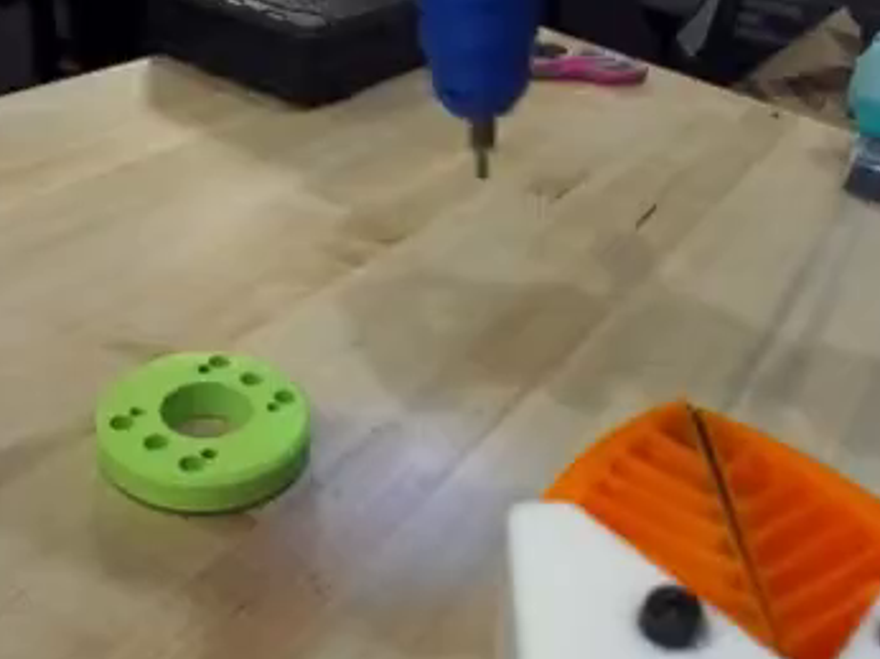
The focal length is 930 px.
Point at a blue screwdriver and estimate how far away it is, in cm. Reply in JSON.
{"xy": [499, 21], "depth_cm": 32.9}
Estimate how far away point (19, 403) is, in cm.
41.1
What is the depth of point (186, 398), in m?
0.409
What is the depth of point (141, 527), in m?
0.365
